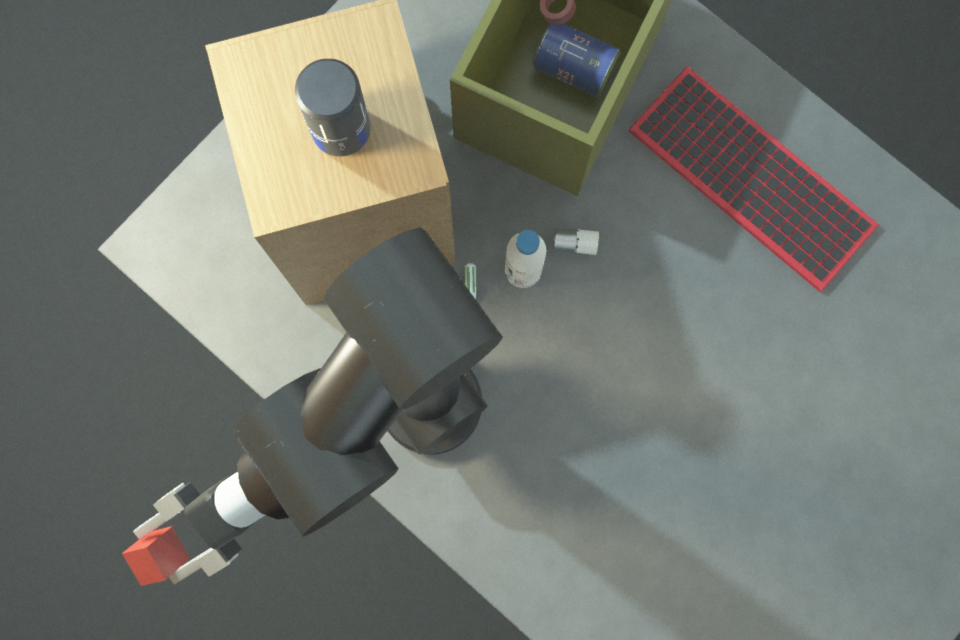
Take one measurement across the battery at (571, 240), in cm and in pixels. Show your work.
True size ≈ 6.0 cm
Edges: (554, 238), (597, 243)
Apparent size = √((597 - 554)² + (243 - 238)²) = 43 px
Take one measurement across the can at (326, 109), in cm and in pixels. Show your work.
True size ≈ 6.2 cm
Edges: (304, 117), (363, 97)
Apparent size = √((363 - 304)² + (117 - 97)²) = 62 px
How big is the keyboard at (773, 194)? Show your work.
True size ≈ 35.6 cm
Edges: (658, 97), (849, 258)
Apparent size = √((849 - 658)² + (258 - 97)²) = 250 px
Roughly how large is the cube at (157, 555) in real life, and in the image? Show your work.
True size ≈ 5.7 cm
Edges: (133, 570), (180, 542)
Apparent size = √((180 - 133)² + (570 - 542)²) = 55 px
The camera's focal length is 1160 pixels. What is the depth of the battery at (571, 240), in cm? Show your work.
Depth = focal length · true size / apparent size = 1160 · 6.0 / 43 = 161.9 cm
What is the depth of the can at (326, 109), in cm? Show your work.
Depth = focal length · true size / apparent size = 1160 · 6.2 / 62 = 116.0 cm
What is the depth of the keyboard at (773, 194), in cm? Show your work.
Depth = focal length · true size / apparent size = 1160 · 35.6 / 250 = 165.2 cm
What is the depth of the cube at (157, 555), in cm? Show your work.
Depth = focal length · true size / apparent size = 1160 · 5.7 / 55 = 120.2 cm
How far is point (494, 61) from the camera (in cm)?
164.4
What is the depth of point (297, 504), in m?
1.041
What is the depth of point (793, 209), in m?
1.647
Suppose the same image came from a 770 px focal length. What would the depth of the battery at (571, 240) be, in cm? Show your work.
Depth = focal length · true size / apparent size = 770 · 6.0 / 43 = 107.4 cm
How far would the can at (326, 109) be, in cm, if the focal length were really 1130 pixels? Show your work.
Depth = focal length · true size / apparent size = 1130 · 6.2 / 62 = 113.0 cm
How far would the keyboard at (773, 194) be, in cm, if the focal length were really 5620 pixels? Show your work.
Depth = focal length · true size / apparent size = 5620 · 35.6 / 250 = 800.3 cm
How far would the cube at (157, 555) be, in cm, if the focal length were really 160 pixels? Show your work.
Depth = focal length · true size / apparent size = 160 · 5.7 / 55 = 16.6 cm
